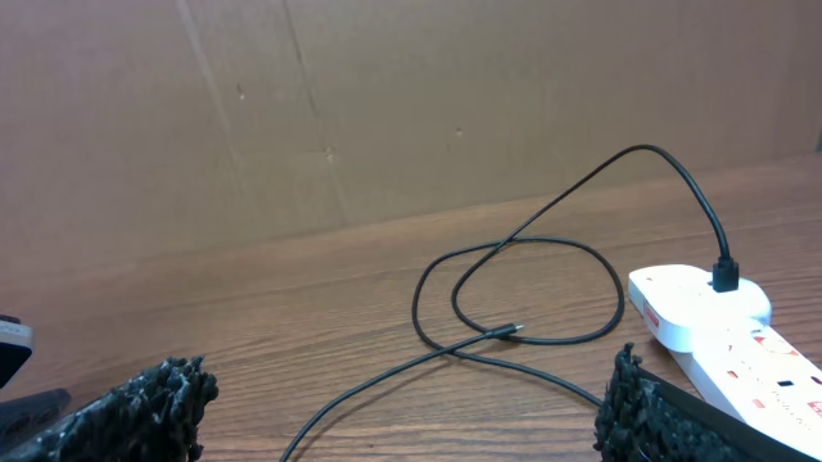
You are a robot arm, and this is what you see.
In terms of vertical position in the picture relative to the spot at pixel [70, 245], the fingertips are further down.
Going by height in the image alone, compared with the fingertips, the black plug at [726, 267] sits higher.
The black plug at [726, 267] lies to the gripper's right.
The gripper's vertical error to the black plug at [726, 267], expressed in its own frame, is 6.5 centimetres down.
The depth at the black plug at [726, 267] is 27.2 centimetres.
